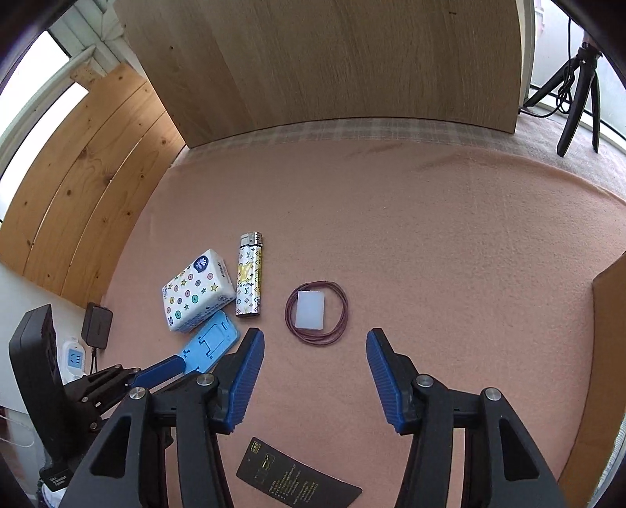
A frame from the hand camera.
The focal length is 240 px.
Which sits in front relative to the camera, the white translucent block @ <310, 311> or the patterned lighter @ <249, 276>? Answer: white translucent block
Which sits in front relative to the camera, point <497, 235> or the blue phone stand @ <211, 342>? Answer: point <497, 235>
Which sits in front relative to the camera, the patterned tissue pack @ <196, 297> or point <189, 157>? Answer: patterned tissue pack @ <196, 297>
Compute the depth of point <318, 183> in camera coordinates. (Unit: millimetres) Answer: 242
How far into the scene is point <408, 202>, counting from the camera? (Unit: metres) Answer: 0.201
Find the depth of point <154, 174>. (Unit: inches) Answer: 14.7
